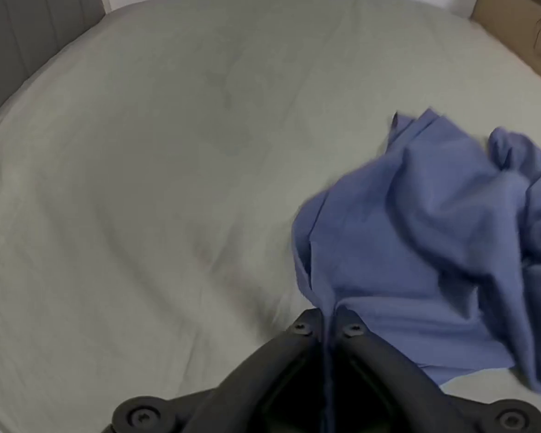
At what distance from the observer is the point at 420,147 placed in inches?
7.41

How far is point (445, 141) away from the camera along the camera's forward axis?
0.20 m

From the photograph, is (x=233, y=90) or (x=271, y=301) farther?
(x=233, y=90)

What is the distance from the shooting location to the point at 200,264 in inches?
7.01

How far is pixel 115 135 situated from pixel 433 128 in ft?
1.10

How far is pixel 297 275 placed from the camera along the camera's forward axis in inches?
6.45

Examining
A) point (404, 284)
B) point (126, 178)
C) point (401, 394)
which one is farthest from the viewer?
point (126, 178)

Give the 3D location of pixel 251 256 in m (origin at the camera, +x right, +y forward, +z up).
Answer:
(-0.014, 0.179, -0.027)

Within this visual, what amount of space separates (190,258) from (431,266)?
0.17 m

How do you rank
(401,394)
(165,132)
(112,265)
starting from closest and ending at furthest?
(401,394) < (112,265) < (165,132)

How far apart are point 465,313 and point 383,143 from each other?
16.7 cm

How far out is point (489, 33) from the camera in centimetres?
51.7

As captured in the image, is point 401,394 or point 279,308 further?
point 279,308

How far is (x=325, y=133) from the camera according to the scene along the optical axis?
0.23m

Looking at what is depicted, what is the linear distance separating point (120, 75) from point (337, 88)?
0.34m

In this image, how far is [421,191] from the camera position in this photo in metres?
0.16

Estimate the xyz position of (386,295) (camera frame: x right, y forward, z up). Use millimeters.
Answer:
(67, 142, -49)

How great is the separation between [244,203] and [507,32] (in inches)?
39.12

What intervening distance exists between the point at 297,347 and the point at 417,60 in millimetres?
441

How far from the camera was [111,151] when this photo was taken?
245mm

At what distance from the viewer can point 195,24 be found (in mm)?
437

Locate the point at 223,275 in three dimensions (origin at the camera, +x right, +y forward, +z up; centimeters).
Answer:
(-3.2, 17.3, -3.9)

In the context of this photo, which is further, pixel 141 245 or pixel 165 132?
pixel 165 132
